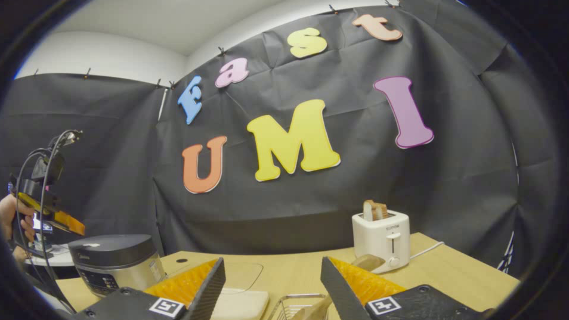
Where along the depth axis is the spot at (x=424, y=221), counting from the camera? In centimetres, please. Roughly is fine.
56 centimetres
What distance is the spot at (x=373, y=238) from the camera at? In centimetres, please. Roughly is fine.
41 centimetres
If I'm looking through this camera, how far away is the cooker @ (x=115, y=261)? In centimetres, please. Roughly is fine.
22 centimetres
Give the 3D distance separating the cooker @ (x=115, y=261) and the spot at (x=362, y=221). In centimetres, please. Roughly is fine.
61 centimetres
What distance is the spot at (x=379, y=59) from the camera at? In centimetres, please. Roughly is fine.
68 centimetres
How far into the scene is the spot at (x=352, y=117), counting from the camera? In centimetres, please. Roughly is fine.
68 centimetres
